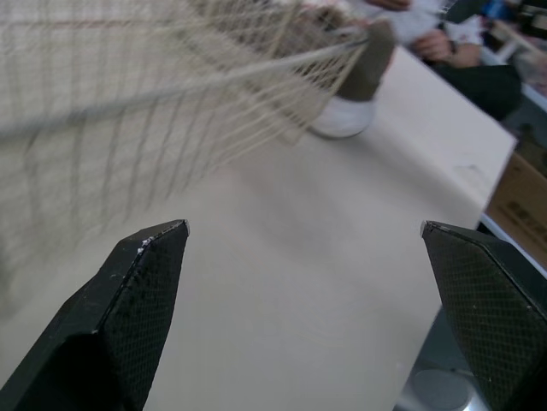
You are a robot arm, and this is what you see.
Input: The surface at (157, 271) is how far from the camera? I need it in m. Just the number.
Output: 0.076
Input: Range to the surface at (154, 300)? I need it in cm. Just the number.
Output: 7.4
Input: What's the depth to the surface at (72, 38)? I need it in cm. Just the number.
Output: 25.8
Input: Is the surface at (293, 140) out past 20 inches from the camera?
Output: no
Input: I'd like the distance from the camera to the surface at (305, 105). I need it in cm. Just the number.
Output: 31.2
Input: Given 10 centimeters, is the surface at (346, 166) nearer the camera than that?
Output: no
